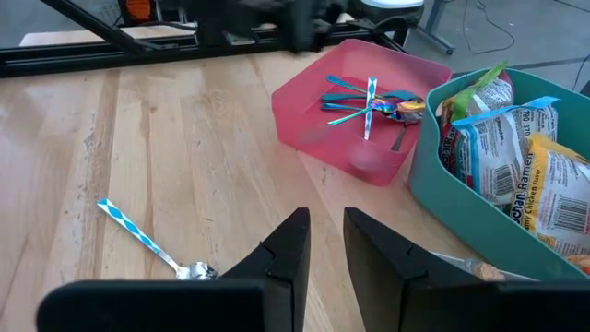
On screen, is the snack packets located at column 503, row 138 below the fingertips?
No.
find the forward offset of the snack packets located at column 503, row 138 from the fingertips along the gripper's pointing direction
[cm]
That'd be 20.9 cm.
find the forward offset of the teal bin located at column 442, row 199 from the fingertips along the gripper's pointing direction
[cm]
That'd be 19.8 cm.
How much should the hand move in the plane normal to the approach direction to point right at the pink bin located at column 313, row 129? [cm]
In the tool frame, pointing the fingers straight at the pink bin located at column 313, row 129 calls for a shift of 1.0 cm right and 3.2 cm down.
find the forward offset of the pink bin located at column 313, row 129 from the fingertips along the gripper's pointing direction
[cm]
That'd be 27.1 cm.
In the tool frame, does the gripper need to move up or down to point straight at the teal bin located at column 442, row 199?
To aim directly at the teal bin located at column 442, row 199, the end effector must shift, in its own frame, down.
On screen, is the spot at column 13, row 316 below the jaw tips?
Yes.
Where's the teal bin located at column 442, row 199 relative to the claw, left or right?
The teal bin located at column 442, row 199? right.
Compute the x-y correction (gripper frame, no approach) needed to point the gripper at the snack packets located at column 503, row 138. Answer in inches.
It's 8.2 in right and 1.0 in down in the gripper's frame.
